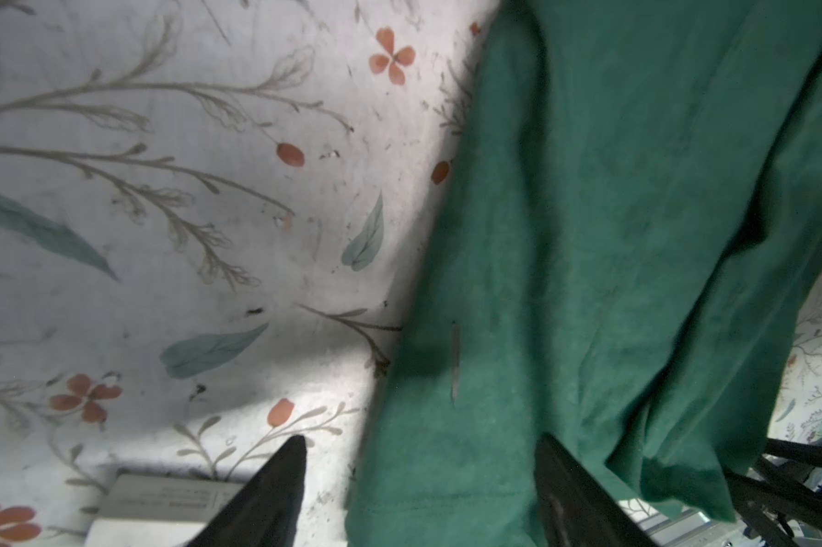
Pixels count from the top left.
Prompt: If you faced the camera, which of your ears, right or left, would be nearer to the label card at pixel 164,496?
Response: Right.

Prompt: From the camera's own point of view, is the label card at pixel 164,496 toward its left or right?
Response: Left.

